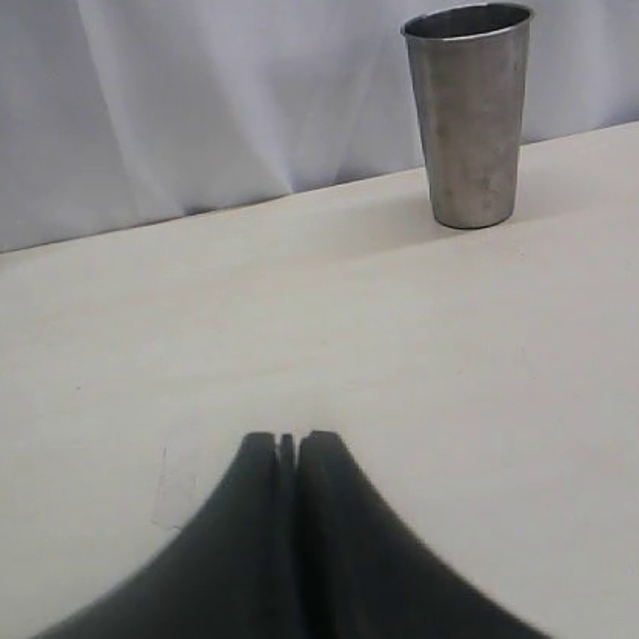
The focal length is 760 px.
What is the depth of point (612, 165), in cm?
61.6
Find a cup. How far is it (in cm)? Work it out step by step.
Location: (473, 111)
Endpoints: (416, 115), (522, 115)
Span in the image = 522 - 416 = 106 px
Actual span ≈ 7.2 cm
Distance from the camera = focal length · actual span / span in the image = 760 · 7.2 / 106 = 51.6 cm
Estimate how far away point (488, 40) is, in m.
0.48
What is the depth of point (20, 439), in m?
0.44
